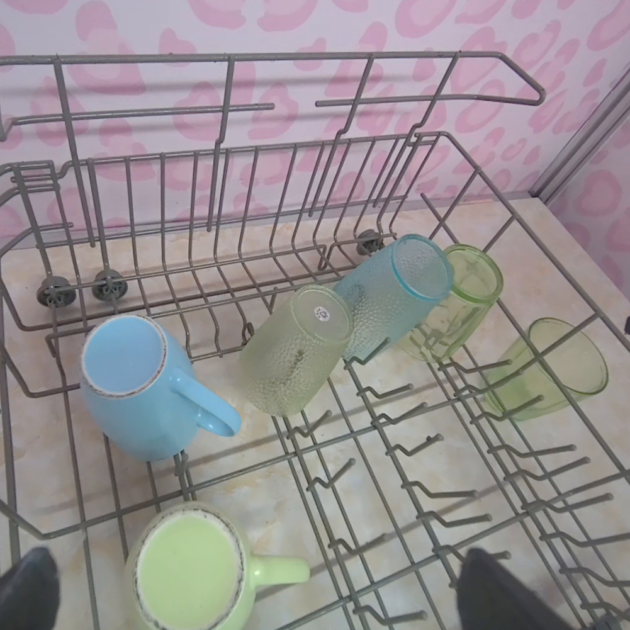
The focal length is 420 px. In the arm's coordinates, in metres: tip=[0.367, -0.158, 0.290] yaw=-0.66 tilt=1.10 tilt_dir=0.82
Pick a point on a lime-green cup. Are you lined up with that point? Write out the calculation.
Lime-green cup: at (196, 574)
Going straight down, the gripper lands at: (195, 622)
Error right in the image ≈ -0.001 m
Error up in the image ≈ 0.019 m
Image right, in the arm's axes = (cos(yaw), sin(yaw)) = (cos(-0.66), sin(-0.66)) = (0.790, -0.613)
Image up, in the arm's axes = (-sin(yaw), cos(yaw)) = (0.613, 0.790)
Move = error right × image right + error up × image up = -0.001 × (0.790, -0.613) + 0.019 × (0.613, 0.790) = (0.011, 0.016) m
Goal = tip + move = (0.367, -0.158) + (0.011, 0.016) = (0.378, -0.142) m
Distance to move = √(0.011² + 0.016²) = 0.019 m
Lined up (within 0.02 m)? 0.019 < 0.02, so yes
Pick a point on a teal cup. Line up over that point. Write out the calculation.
Teal cup: at (150, 406)
Going straight down, the gripper lands at: (195, 622)
Error right in the image ≈ -0.036 m
Error up in the image ≈ 0.109 m
Image right, in the arm's axes = (cos(yaw), sin(yaw)) = (cos(-0.66), sin(-0.66)) = (0.790, -0.613)
Image up, in the arm's axes = (-sin(yaw), cos(yaw)) = (0.613, 0.790)
Move = error right × image right + error up × image up = -0.036 × (0.790, -0.613) + 0.109 × (0.613, 0.790) = (0.038, 0.108) m
Goal = tip + move = (0.367, -0.158) + (0.038, 0.108) = (0.405, -0.050) m
Distance to move = √(0.038² + 0.108²) = 0.114 m
Lined up already (within 0.02 m)? 0.114 ≥ 0.02, so no
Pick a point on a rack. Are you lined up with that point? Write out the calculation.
Rack: at (208, 259)
Going straight down, the gripper lands at: (195, 622)
Error right in the image ≈ 0.000 m
Error up in the image ≈ 0.354 m
Image right, in the arm's axes = (cos(yaw), sin(yaw)) = (cos(-0.66), sin(-0.66)) = (0.790, -0.613)
Image up, in the arm's axes = (-sin(yaw), cos(yaw)) = (0.613, 0.790)
Move = error right × image right + error up × image up = 0.000 × (0.790, -0.613) + 0.354 × (0.613, 0.790) = (0.217, 0.280) m
Goal = tip + move = (0.367, -0.158) + (0.217, 0.280) = (0.584, 0.122) m
Distance to move = √(0.217² + 0.280²) = 0.354 m
Lined up (within 0.02 m)? 0.354 ≥ 0.02, so no
